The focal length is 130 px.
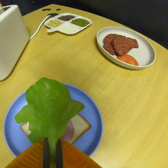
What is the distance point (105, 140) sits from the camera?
24.6cm

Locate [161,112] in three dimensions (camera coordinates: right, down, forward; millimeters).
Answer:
(214, 81, 290)

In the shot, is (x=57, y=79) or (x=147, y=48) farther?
(x=147, y=48)

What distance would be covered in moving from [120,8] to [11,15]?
46.3 cm

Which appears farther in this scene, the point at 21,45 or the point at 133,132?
the point at 21,45

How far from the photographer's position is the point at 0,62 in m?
0.254

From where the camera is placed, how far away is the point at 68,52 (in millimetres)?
375

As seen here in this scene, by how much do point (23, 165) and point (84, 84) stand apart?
0.257 meters

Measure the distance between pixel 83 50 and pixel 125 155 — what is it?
346 mm

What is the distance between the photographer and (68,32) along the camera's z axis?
0.407 m

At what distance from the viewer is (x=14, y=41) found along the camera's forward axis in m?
0.297

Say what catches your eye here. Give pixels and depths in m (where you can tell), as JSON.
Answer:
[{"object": "blue plate", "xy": [92, 110], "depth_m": 0.256}, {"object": "table", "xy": [145, 118], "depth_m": 0.279}, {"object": "bread", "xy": [78, 126], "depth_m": 0.228}, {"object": "leafy greens", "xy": [49, 108]}]

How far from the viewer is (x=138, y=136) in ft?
0.833

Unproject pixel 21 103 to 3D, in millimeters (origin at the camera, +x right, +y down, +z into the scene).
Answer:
(-128, 47, 240)

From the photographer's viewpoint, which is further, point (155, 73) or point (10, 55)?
point (155, 73)

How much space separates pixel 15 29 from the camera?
289 mm

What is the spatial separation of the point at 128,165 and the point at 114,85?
22.5 centimetres

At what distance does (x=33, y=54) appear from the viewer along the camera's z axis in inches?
14.23
